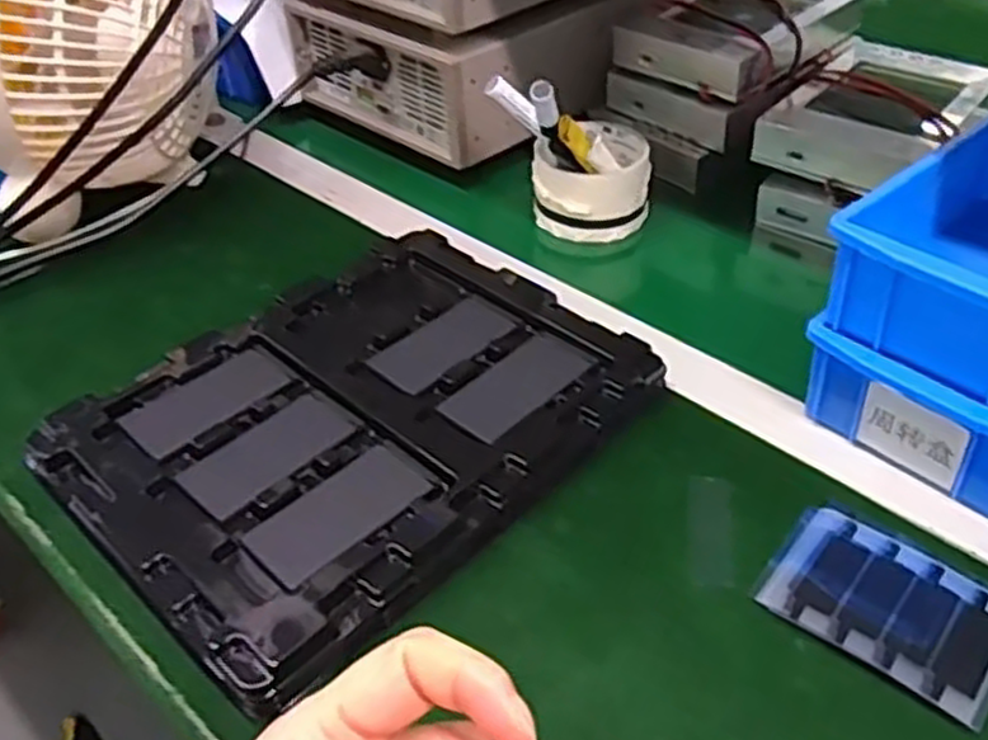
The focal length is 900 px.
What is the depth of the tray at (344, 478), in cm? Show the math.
Endpoints: (148, 609), (531, 282)
Real span ~ 27.2 cm
Span in pixels = sqrt((531 - 148)**2 + (609 - 282)**2) = 504 px
Distance = focal length * real span / span in pixels = 900 * 27.2 / 504 = 48.6 cm
